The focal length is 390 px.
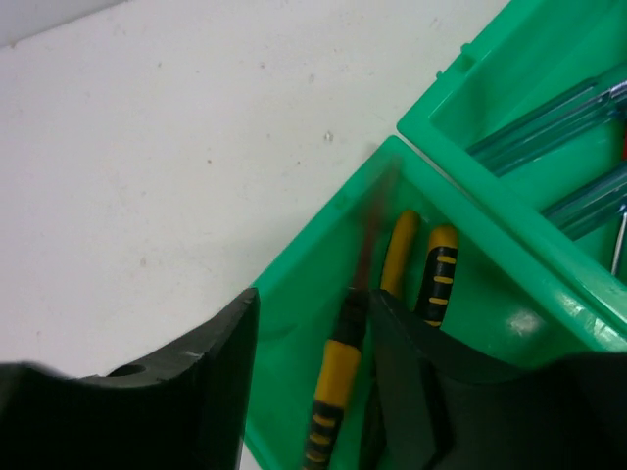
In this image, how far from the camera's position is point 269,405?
0.734ft

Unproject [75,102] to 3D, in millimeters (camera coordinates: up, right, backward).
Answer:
(131, -233, -367)

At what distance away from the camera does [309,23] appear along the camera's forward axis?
271 mm

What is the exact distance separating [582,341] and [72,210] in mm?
390

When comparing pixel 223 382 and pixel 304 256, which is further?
pixel 304 256

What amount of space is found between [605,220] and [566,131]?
0.160ft

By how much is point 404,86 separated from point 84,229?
29.5 centimetres

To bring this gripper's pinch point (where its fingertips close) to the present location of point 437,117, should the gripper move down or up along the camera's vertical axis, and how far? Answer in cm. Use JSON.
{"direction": "up", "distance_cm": 7.2}

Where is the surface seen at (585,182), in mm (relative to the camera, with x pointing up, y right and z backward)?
(28, 134, -191)

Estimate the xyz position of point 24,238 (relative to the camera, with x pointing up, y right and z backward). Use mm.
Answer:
(-1, -291, -377)

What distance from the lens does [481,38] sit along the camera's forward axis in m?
0.150

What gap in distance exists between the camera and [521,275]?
0.133 meters

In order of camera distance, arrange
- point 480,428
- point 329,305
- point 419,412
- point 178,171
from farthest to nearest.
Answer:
1. point 178,171
2. point 329,305
3. point 419,412
4. point 480,428

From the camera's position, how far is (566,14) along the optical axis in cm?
16.4

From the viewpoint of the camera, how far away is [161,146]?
315 mm

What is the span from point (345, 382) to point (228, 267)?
12.7cm

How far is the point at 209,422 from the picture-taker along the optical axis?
0.078 meters

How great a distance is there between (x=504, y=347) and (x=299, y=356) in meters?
0.118

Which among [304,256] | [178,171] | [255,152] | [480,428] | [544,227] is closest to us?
[480,428]

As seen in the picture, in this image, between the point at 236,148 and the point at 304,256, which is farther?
the point at 236,148

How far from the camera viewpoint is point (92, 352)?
321 mm

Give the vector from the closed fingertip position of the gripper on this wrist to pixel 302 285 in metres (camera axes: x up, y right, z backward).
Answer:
(-0.001, -0.006, -0.048)

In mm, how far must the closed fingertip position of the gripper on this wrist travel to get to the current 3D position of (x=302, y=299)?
67

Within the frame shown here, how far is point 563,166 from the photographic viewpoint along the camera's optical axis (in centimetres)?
19.6

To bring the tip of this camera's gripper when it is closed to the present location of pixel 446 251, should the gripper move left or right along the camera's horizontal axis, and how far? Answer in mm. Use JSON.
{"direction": "right", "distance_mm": 58}

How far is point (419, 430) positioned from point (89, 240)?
0.345m
